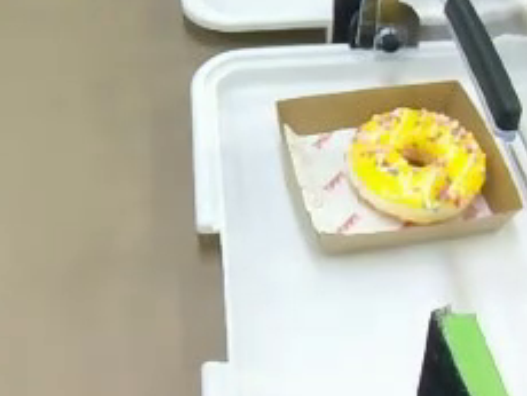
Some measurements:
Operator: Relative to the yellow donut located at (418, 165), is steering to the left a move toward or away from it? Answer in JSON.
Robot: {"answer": "away from"}
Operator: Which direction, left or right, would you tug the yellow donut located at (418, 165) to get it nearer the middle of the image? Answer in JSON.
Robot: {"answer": "left"}
